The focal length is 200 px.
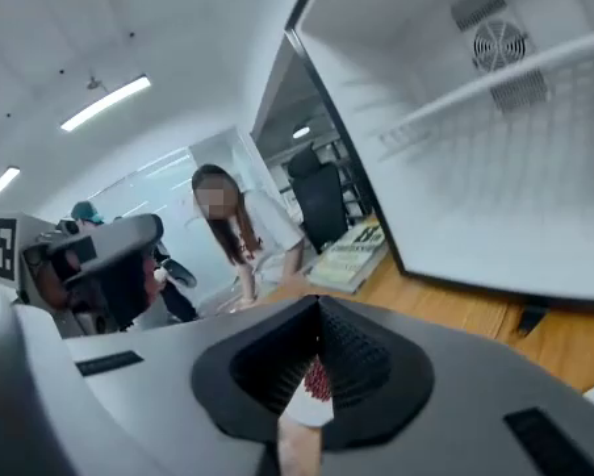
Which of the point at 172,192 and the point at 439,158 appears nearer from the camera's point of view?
the point at 439,158

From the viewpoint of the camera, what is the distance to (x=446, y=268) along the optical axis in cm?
24.3

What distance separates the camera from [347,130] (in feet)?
0.771

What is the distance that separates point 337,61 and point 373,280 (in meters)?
0.409

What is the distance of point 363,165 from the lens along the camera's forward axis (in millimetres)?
250

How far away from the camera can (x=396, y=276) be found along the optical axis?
1.220 feet

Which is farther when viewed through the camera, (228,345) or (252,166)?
(252,166)

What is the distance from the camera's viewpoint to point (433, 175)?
0.978ft

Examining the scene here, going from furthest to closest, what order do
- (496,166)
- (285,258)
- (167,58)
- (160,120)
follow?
(160,120)
(167,58)
(285,258)
(496,166)

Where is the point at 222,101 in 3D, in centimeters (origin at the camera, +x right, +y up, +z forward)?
(-132.1, 222.0, 279.0)

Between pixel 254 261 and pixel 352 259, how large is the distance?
2.268 ft

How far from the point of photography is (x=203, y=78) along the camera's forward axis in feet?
8.560

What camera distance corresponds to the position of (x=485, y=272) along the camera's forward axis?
191 millimetres

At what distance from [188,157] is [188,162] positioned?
0.089 metres

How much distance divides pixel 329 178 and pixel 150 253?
3.182 ft

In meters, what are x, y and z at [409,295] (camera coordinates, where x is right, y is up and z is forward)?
(0.191, -0.106, 0.314)

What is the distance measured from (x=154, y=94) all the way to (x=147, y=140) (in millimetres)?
755

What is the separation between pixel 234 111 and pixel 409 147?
11.464 ft

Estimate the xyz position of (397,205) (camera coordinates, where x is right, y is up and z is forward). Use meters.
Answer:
(0.152, 0.046, 0.274)

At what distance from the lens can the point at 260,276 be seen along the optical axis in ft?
3.588

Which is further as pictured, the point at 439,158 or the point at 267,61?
the point at 267,61

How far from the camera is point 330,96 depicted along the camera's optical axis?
22.0cm

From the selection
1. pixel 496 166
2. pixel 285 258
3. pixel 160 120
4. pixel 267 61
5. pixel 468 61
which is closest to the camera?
pixel 468 61
